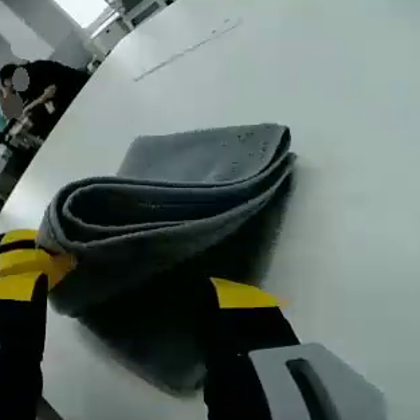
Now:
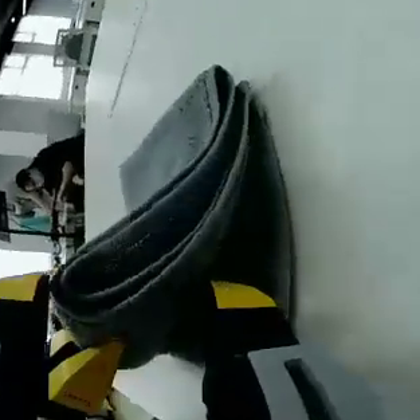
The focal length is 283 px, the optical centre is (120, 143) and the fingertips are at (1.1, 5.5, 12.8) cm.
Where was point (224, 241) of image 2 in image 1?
[209, 248]
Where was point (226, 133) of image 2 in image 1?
[263, 178]
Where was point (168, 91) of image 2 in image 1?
[210, 109]
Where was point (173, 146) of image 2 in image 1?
[216, 157]
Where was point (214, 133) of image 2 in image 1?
[257, 172]
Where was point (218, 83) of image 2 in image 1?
[281, 141]
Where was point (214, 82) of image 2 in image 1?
[279, 137]
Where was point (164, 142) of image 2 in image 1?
[207, 147]
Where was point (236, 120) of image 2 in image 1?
[274, 175]
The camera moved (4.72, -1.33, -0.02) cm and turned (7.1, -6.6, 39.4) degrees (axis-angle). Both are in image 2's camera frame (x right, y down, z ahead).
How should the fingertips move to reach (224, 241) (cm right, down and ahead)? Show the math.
In image 1: (209, 248)
Lens distortion: too large to triangulate
Depth by eye ≈ 12.6 cm
Right of the camera ≈ 5.1 cm
Down from the camera ≈ 4.8 cm
Offset = (right, down, depth) - fingertips = (5.1, 4.8, 12.6) - (1.1, 5.5, 12.8) = (4.0, -0.7, -0.2) cm
Is that point where the fingertips would close? maybe
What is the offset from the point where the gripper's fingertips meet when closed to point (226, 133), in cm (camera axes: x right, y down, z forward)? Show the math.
In image 1: (263, 178)
Lens distortion: too large to triangulate
Depth by eye ≈ 13.3 cm
Right of the camera ≈ 5.2 cm
Down from the camera ≈ -0.5 cm
Offset = (right, down, depth) - fingertips = (5.2, -0.5, 13.3) - (1.1, 5.5, 12.8) = (4.1, -6.0, 0.5) cm
Is that point where the fingertips would close? no
